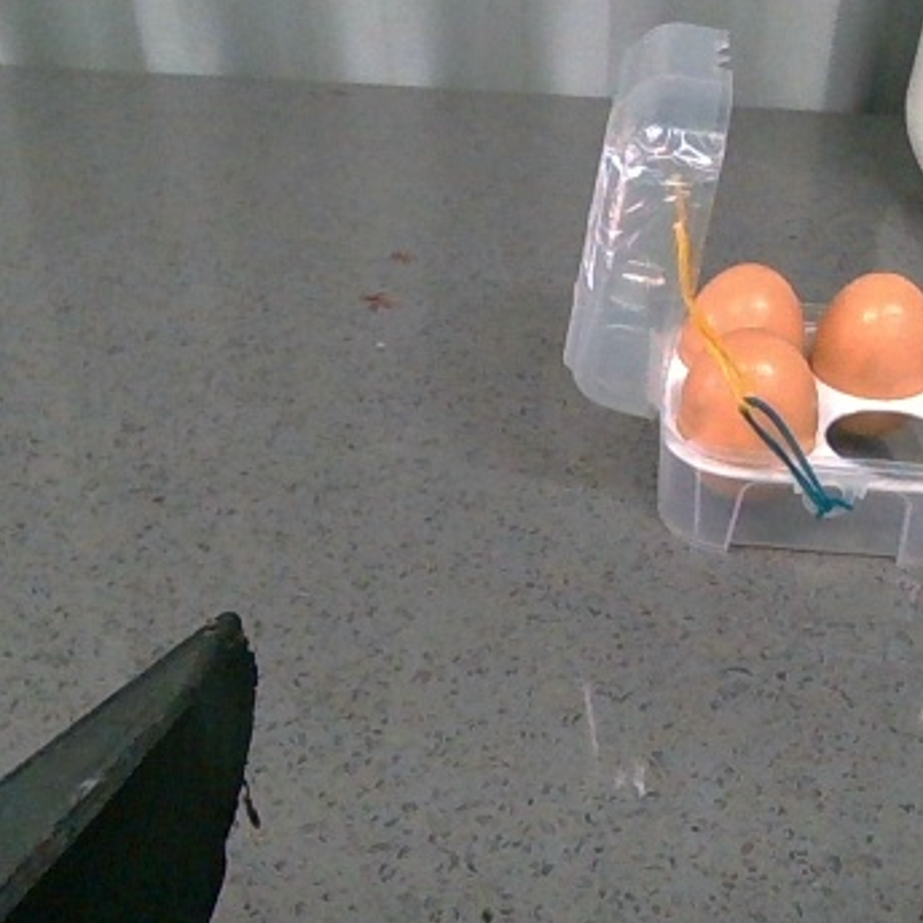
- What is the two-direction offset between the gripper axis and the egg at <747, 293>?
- 41 millimetres to the right; 66 millimetres down
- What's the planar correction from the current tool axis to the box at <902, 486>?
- 81 millimetres to the right; 99 millimetres down
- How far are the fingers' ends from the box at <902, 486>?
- 222 millimetres
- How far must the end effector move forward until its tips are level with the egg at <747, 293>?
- 244 millimetres
